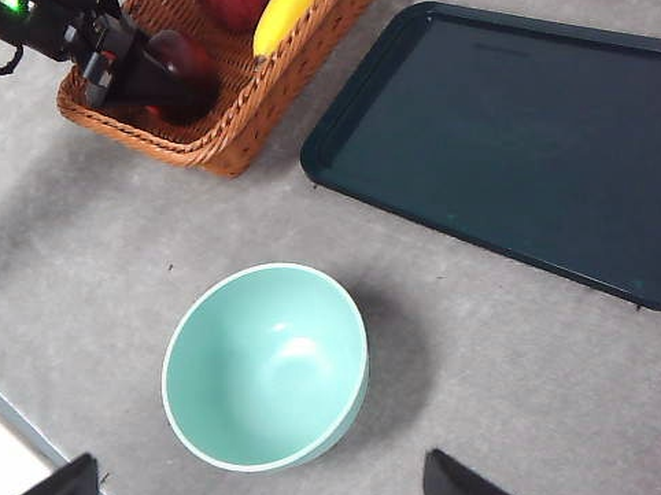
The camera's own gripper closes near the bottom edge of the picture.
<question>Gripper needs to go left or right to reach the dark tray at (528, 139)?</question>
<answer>right</answer>
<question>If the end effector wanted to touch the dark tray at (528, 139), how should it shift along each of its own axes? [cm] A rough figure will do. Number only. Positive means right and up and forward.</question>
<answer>16, 4, 29</answer>
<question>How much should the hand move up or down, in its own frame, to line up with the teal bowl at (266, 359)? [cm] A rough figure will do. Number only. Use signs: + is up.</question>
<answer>-9</answer>
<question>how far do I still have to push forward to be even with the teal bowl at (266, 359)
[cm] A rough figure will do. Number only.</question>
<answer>24</answer>
